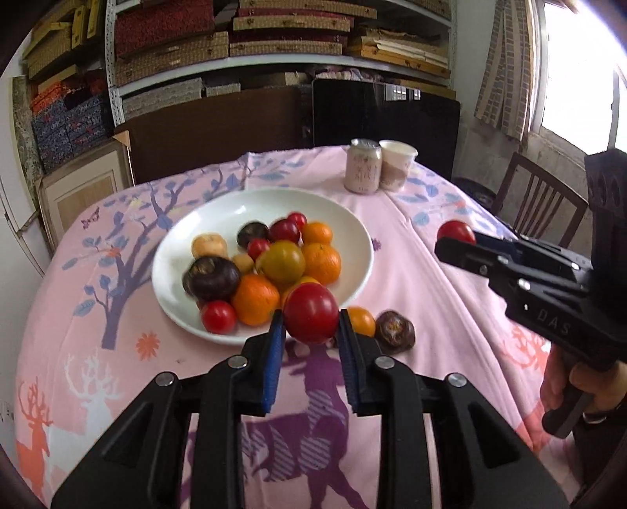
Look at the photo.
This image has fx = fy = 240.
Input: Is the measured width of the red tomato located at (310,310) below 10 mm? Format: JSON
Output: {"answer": false}
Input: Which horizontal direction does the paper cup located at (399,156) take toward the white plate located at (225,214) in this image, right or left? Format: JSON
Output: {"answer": "left"}
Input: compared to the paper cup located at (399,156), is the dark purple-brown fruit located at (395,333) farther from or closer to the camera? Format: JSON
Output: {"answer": "closer"}
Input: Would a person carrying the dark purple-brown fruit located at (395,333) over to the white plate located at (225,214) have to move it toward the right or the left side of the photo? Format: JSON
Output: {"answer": "left"}
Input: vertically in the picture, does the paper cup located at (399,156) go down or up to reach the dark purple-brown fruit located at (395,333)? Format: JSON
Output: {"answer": "down"}
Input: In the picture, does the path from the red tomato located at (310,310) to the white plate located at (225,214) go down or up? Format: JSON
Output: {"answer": "up"}
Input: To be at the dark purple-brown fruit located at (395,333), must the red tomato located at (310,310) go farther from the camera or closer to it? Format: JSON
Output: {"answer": "farther"}
